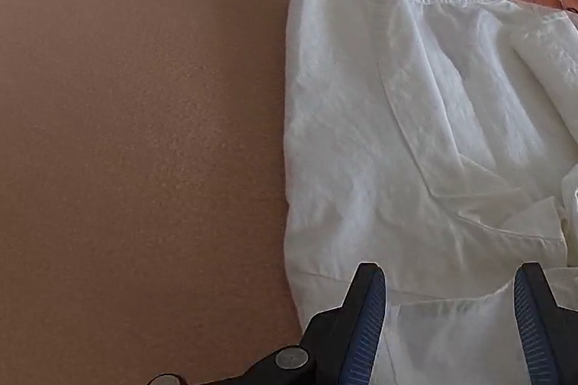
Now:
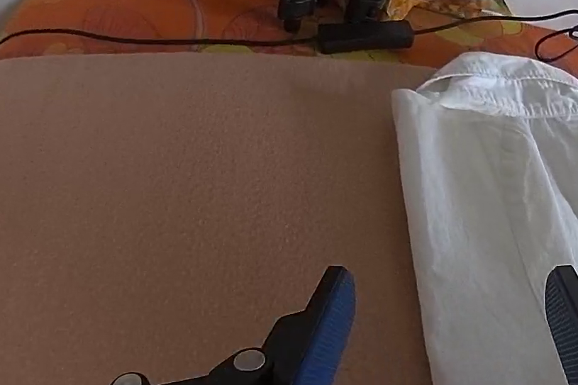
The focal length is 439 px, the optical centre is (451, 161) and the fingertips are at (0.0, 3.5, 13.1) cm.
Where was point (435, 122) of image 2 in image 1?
out of view
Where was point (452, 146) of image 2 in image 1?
[335, 7]
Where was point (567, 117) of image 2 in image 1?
[462, 4]
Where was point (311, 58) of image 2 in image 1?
out of view
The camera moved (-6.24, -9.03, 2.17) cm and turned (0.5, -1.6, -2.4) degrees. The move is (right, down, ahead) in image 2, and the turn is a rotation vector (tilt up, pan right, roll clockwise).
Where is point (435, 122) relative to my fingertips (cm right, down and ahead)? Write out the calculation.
In image 1: out of view, so can't triangulate
Depth by eye ≈ 24.5 cm
Right of the camera = (x - centre x) * depth / focal length = (435 - 451) * 24.5 / 439 = -0.9 cm
Down from the camera = (y - centre y) * depth / focal length = (122 - 161) * 24.5 / 439 = -2.2 cm
From the fingertips = (right, down, depth) - fingertips = (-0.9, -2.2, 24.5) - (0.0, 3.5, 13.1) = (-0.9, -5.7, 11.4) cm
Would the fingertips close on that exact spot? no
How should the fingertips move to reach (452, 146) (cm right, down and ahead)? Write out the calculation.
In image 1: (335, 7)
Lens distortion: too large to triangulate
Depth by eye ≈ 24.3 cm
Right of the camera = (x - centre x) * depth / focal length = (452 - 451) * 24.3 / 439 = 0.1 cm
Down from the camera = (y - centre y) * depth / focal length = (146 - 161) * 24.3 / 439 = -0.8 cm
From the fingertips = (right, down, depth) - fingertips = (0.1, -0.8, 24.3) - (0.0, 3.5, 13.1) = (0.1, -4.3, 11.2) cm
Would the fingertips close on that exact spot? no
